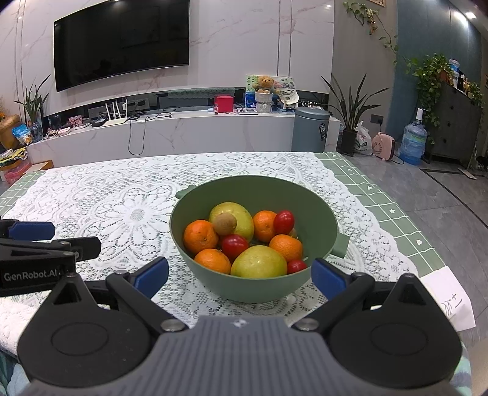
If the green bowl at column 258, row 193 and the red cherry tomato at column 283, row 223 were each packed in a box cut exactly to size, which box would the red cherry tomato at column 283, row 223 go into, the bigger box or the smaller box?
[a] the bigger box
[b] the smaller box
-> b
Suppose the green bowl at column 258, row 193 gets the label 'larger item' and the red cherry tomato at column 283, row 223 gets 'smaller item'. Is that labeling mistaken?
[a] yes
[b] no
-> b
